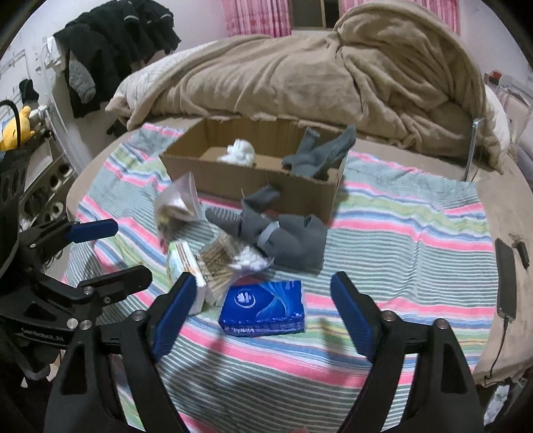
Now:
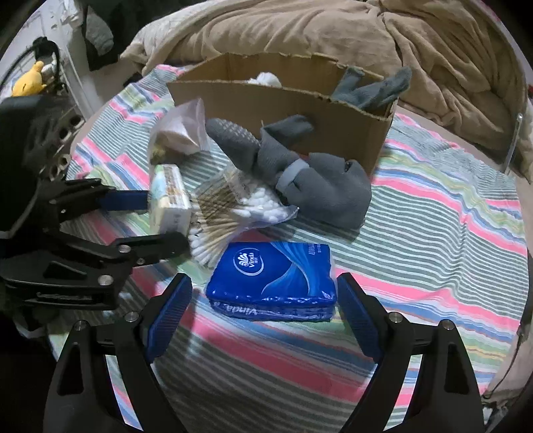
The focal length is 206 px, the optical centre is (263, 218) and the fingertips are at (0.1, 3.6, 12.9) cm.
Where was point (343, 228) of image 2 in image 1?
[309, 267]
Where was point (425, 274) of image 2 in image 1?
[378, 290]
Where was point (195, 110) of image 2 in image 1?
[188, 185]
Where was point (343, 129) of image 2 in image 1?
[302, 192]
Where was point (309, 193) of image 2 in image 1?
[280, 247]
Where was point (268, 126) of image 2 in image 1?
[247, 197]
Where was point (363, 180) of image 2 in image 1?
[320, 229]
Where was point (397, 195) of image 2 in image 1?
[352, 232]
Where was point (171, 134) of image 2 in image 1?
[173, 207]
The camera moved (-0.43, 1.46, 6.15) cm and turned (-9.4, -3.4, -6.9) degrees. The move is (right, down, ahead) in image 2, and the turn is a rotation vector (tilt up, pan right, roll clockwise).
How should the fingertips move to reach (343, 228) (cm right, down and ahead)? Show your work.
Match in image 1: (309, 267)
Lens distortion: too large to triangulate
Depth by eye: about 14.8 cm
Right of the camera: about 6.1 cm
Down from the camera: about 0.8 cm
From the fingertips = (right, down, depth) - fingertips = (6.1, 0.8, 14.8) - (0.1, 3.6, 12.9) = (6.0, -2.8, 1.9) cm
Between the fingers? no
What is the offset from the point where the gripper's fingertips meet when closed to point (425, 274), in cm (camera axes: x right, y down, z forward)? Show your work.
Match in image 1: (378, 290)
Lens distortion: too large to triangulate
Depth by eye: about 11.6 cm
Right of the camera: about 12.3 cm
Down from the camera: about 4.3 cm
From the fingertips = (right, down, depth) - fingertips = (12.3, 4.3, 11.6) - (0.1, 3.6, 12.9) = (12.2, 0.7, -1.3) cm
Between the fingers? no
